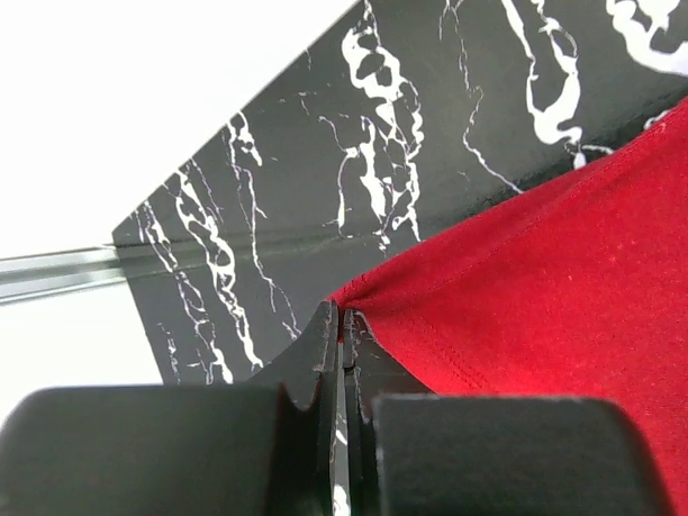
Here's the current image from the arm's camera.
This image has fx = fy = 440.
Pixel [115, 246] from pixel [623, 292], distance in cm? Leave out the unit. 36.6
Tell me the distance between the camera and pixel [534, 16]. Answer in cm. Leave out the unit. 17.3
From where the camera sits, does pixel [17, 275] lie nearer than pixel [338, 198]? Write 1 for yes and 0 for no. 0
How far is pixel [623, 292] from where the picture was taken in cm? Leave out the unit. 16.9
